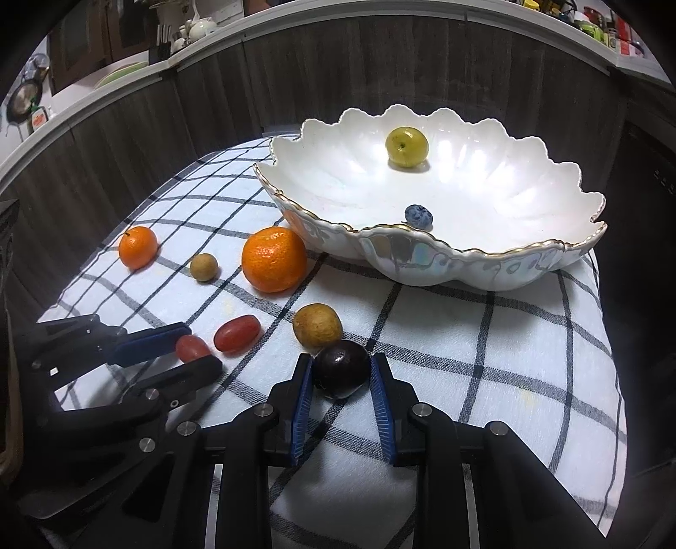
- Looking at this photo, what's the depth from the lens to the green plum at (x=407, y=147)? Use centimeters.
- about 23.7 centimeters
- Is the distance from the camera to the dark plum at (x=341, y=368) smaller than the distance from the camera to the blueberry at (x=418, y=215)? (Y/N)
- Y
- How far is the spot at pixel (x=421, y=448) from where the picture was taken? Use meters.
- about 0.066 meters
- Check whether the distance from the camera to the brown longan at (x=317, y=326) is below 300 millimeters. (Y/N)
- Y
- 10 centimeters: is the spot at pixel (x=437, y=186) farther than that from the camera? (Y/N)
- Y
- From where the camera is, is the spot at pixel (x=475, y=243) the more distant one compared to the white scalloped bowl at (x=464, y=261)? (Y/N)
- Y
